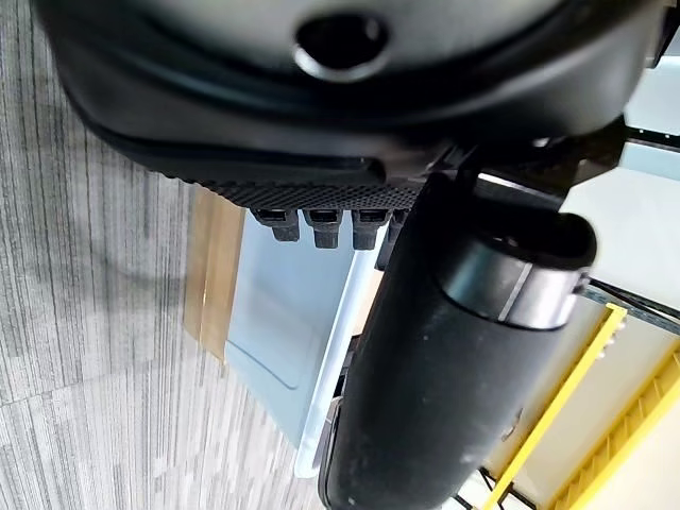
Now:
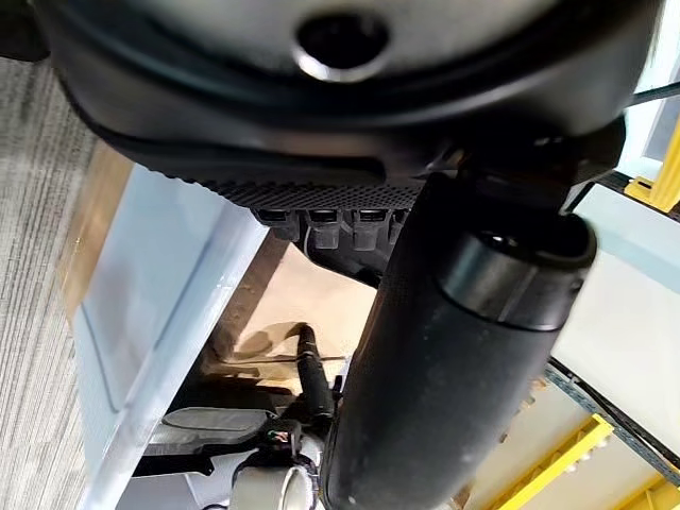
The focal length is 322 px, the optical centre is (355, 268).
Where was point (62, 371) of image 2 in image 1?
[198, 398]
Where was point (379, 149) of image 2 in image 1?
on the gripper
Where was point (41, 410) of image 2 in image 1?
[191, 432]
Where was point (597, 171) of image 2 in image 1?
on the gripper
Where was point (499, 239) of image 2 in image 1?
on the gripper
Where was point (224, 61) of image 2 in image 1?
on the gripper
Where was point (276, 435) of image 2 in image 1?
hidden
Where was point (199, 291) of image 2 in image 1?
[346, 301]
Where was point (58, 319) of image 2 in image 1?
[190, 360]
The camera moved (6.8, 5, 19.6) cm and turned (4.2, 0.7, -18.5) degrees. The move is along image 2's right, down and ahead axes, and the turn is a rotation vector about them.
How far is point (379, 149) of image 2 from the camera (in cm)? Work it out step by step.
Match in image 1: it moves with the camera, so can't triangulate
Depth by eye ≈ 5.3 cm
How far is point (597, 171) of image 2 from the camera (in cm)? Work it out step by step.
Match in image 1: it moves with the camera, so can't triangulate
Depth by eye ≈ 5.4 cm
